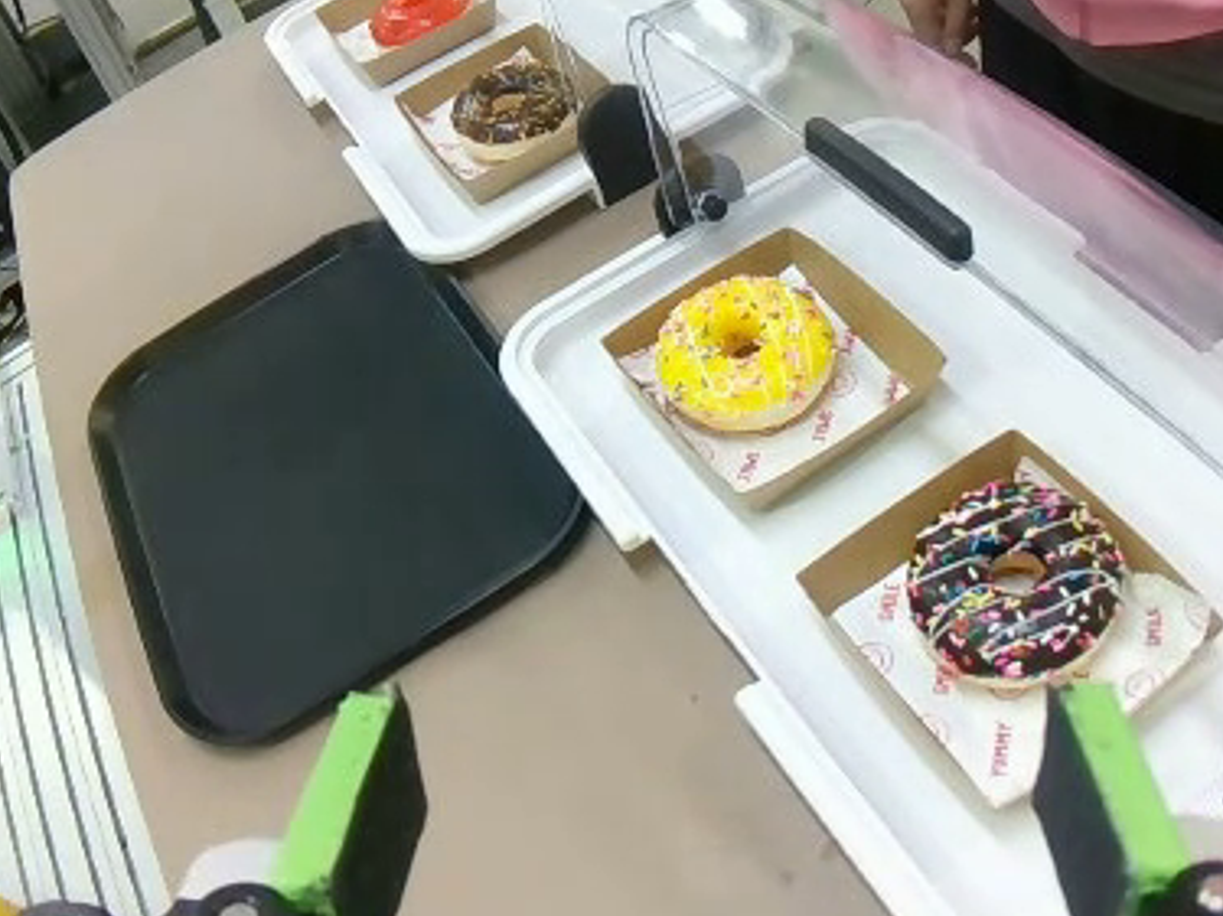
Q: Determine the physical width of the yellow donut located at [741, 360]. In cm, please. Answer in JSON.
A: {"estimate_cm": 9.2}
Q: Estimate the true distance between the white tray located at [960, 871] and the black tray located at [331, 480]. In cm, please. Answer in JSON.
A: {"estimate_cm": 41.4}
Q: Now find how far the yellow donut located at [741, 360] is from the sprinkle donut located at [1019, 568]. In cm, please. Answer in JSON.
A: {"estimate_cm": 19.8}
